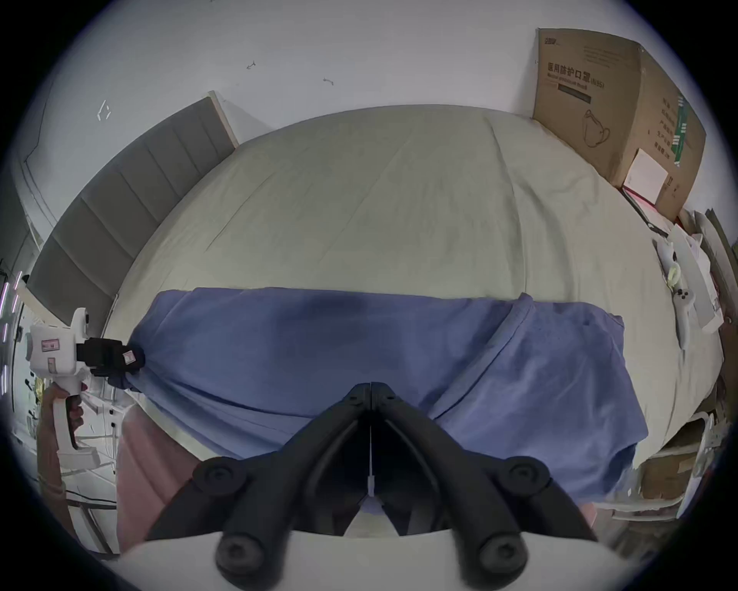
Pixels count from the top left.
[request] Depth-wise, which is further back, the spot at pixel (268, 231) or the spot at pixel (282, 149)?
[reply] spot at pixel (282, 149)
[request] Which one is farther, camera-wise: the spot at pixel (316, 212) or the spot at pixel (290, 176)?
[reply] spot at pixel (290, 176)
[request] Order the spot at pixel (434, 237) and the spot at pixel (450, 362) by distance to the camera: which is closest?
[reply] spot at pixel (450, 362)
